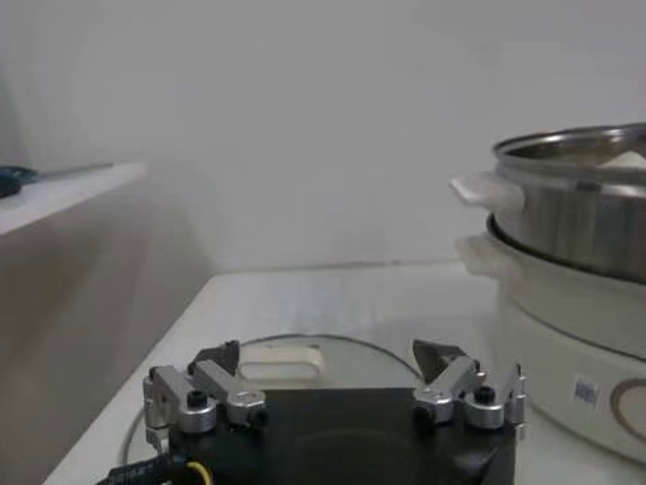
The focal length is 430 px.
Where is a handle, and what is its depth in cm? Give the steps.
Location: (483, 191)
Opposite edges: (454, 193), (524, 193)
Apparent span = 524 - 454 = 70 px
True span ≈ 5.4 cm
Distance = focal length · true span / apparent span = 430 · 5.4 / 70 = 33.2 cm
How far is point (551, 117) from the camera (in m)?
0.634
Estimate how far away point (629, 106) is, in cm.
61.6
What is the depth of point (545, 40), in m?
0.602
